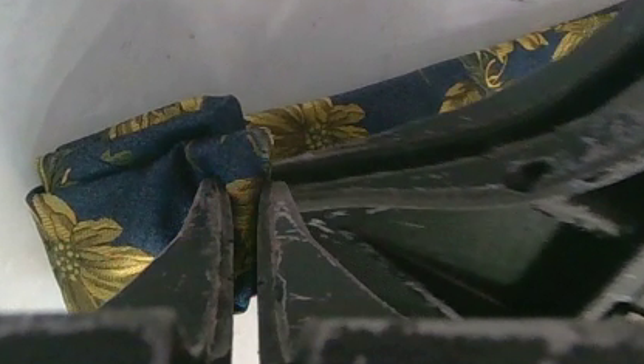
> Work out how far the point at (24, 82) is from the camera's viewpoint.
15 cm
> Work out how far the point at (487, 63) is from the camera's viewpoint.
23 cm
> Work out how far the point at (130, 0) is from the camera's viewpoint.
16 cm
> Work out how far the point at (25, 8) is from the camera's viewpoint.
15 cm
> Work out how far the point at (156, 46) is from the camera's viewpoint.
17 cm
